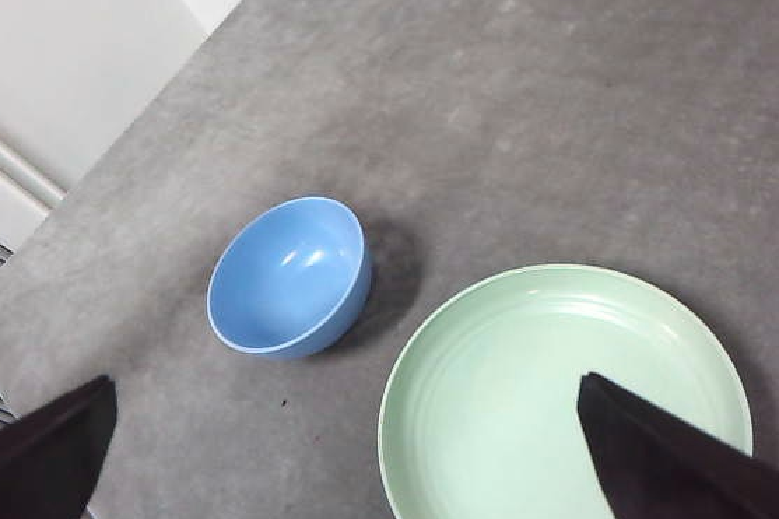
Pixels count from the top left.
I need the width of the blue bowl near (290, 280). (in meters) 0.133
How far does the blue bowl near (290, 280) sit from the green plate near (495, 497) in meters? 0.243
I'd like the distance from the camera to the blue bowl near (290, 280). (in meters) 0.531
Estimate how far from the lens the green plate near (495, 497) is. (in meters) 0.361
